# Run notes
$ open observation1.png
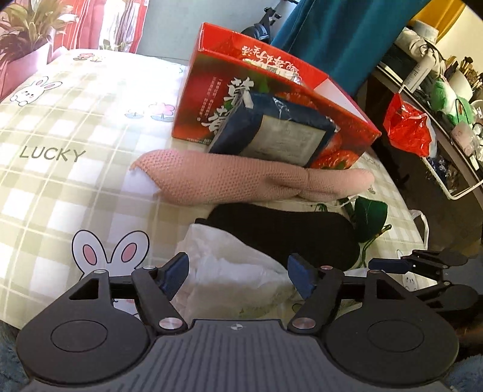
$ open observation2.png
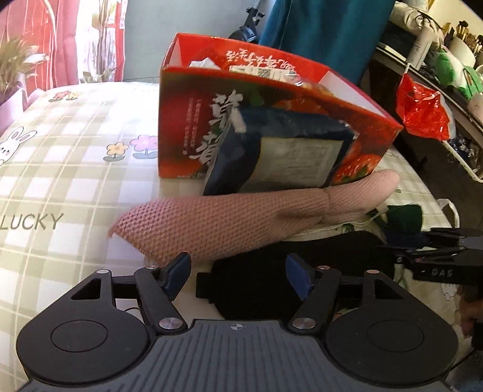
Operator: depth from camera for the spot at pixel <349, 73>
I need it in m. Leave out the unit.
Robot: 0.457
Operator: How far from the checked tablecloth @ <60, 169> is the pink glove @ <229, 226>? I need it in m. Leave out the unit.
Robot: 0.221
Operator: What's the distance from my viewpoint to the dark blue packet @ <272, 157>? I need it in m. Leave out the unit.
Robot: 0.182
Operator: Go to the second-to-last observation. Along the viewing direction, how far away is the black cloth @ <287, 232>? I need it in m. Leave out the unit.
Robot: 0.257
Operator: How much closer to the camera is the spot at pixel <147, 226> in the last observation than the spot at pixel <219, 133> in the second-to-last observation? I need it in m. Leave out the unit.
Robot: 0.092
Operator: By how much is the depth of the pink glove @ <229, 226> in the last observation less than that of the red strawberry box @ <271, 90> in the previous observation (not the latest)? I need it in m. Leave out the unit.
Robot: 0.060
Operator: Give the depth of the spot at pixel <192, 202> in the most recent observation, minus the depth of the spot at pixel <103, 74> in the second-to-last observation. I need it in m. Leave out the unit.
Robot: -0.135
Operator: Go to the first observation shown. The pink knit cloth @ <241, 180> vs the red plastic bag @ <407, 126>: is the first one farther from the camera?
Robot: No
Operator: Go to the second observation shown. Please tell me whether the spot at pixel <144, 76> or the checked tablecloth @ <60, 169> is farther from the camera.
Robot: spot at pixel <144, 76>
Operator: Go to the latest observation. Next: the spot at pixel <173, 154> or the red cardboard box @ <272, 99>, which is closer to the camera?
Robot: red cardboard box @ <272, 99>
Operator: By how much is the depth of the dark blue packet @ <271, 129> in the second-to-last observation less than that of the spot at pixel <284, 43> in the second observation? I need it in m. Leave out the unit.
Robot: 0.187
